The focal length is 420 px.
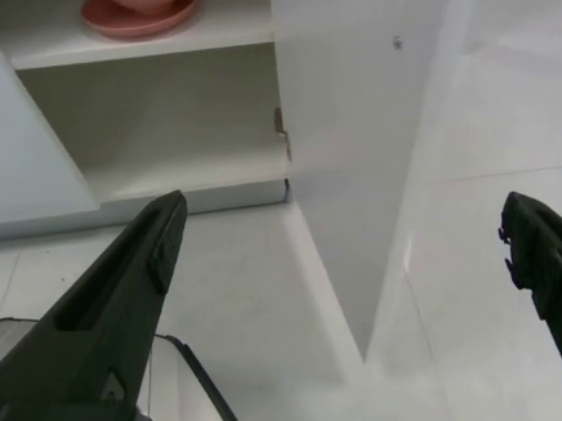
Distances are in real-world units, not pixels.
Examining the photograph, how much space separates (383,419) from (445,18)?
61.1 cm

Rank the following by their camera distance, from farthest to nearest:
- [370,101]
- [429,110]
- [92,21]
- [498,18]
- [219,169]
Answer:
[498,18]
[219,169]
[92,21]
[370,101]
[429,110]

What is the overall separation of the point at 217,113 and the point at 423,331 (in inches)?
23.65

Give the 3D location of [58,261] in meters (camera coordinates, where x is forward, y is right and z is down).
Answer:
(0.873, -0.442, 0.104)

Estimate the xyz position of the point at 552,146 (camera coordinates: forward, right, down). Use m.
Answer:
(0.918, 0.641, -0.153)

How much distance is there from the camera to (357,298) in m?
0.530

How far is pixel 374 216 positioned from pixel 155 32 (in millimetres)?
428

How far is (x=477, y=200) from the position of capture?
2.783 feet

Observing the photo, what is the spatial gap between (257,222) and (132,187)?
0.818 ft

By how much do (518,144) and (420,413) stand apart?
25.92 inches

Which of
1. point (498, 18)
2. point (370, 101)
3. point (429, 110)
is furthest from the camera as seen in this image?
point (498, 18)

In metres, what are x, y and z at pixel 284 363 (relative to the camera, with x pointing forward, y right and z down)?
(0.700, 0.008, 0.259)

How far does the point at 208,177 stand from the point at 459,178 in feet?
1.766

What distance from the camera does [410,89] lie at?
0.853 ft

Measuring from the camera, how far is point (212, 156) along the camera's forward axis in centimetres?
83.6

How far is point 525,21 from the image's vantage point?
1.216 metres

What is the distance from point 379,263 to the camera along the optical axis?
0.405m

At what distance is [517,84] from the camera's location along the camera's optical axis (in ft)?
3.454

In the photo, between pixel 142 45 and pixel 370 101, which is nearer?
pixel 370 101

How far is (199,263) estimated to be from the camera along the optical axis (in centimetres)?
83.3

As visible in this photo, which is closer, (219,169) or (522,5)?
(219,169)

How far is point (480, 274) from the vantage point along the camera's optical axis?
0.751 meters

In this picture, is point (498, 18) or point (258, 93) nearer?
point (258, 93)
